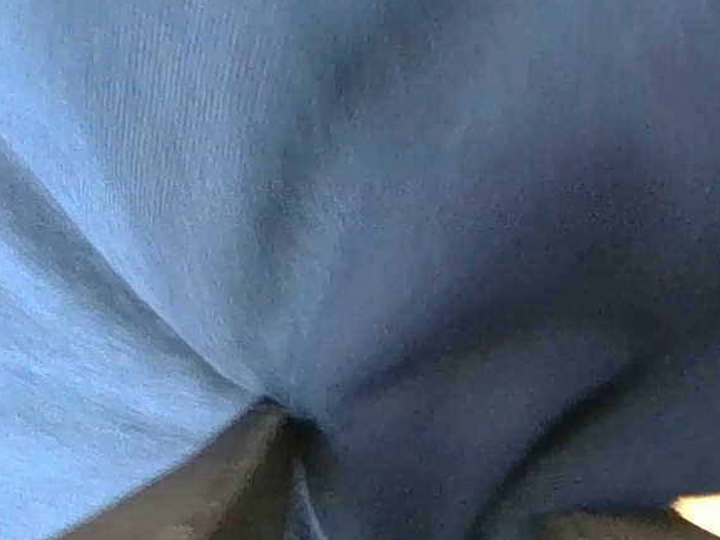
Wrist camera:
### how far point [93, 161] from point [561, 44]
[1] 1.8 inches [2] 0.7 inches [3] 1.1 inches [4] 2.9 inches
[4]

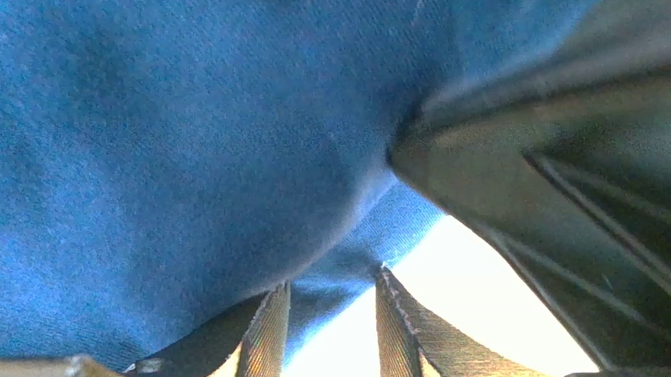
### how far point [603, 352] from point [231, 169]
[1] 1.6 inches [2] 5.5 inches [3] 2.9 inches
[3]

